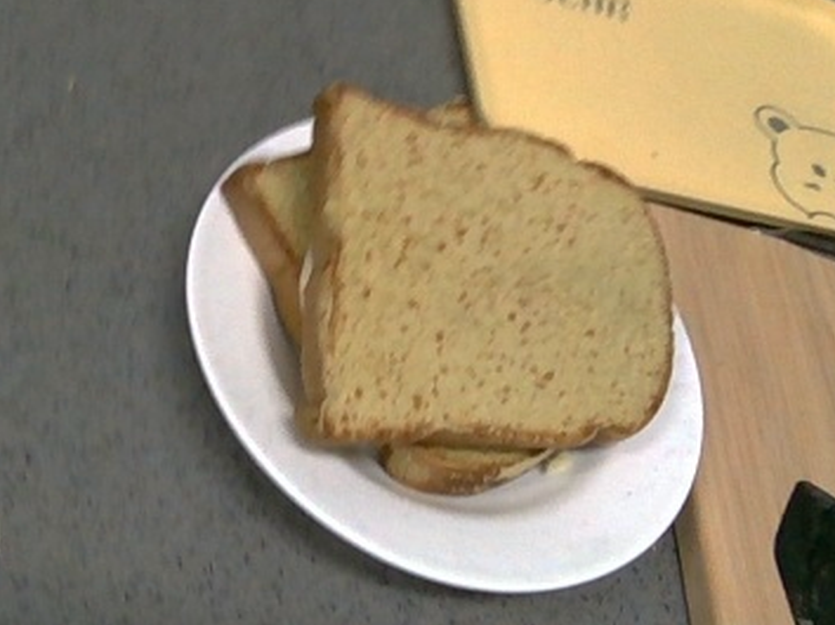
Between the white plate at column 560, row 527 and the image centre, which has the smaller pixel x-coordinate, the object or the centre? The centre.
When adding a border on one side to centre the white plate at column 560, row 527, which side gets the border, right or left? Right.
